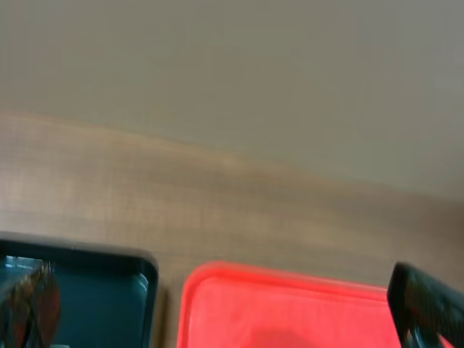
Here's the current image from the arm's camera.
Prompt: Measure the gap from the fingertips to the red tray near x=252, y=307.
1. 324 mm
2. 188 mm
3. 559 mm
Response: 1

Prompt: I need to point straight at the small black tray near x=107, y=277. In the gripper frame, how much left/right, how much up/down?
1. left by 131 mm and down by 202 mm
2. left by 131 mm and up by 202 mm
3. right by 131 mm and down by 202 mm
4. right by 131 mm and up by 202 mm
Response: 1

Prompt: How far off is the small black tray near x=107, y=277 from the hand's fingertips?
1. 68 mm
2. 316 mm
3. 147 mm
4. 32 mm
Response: 2

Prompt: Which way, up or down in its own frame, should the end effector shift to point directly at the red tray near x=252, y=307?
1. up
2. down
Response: 2

